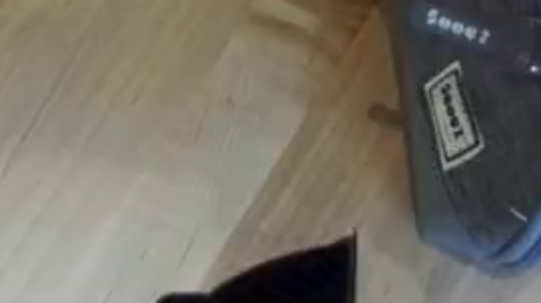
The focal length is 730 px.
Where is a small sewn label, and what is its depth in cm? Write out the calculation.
Position in the image: (458, 136)
Edge pixels: (441, 71), (464, 162)
Apparent size = sqrt((464 - 441)^2 + (162 - 71)^2) = 94 px
Real size: about 3.7 cm
Distance from the camera = focal length * real size / apparent size = 730 * 3.7 / 94 = 28.7 cm
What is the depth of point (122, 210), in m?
0.296
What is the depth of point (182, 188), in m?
0.301
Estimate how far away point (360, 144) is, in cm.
31.4
